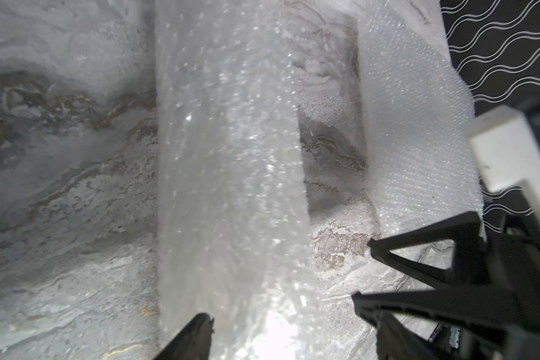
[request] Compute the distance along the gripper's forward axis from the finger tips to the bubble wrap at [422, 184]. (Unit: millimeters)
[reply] 285 mm
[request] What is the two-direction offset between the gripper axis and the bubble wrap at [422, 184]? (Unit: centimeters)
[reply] 20.5 cm to the right and 6.4 cm down
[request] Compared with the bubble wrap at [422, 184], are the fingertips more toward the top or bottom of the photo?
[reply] bottom
